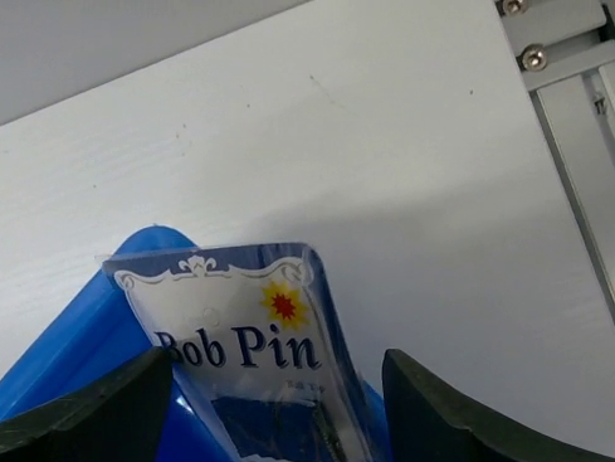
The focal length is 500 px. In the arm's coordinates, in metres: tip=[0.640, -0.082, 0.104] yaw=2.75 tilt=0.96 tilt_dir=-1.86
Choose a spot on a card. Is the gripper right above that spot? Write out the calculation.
Card: pixel (258, 426)
Spot straight below the gripper: (274, 359)
Offset right in the image ≈ -0.002 m
Offset up in the image ≈ -0.018 m
Image right, in the arm's axes = (cos(yaw), sin(yaw)) = (cos(2.75), sin(2.75)) = (-0.924, 0.382)
Image up, in the arm's axes = (-sin(yaw), cos(yaw)) = (-0.382, -0.924)
Move = offset right × image right + offset up × image up = -0.002 × (-0.924, 0.382) + (-0.018) × (-0.382, -0.924) = (0.009, 0.016) m
Target = tip + move = (0.640, -0.082) + (0.009, 0.016) = (0.649, -0.066) m
Length of the move = √(0.009² + 0.016²) = 0.018 m
Lined up (within 0.02 m)? 0.018 < 0.02, so yes
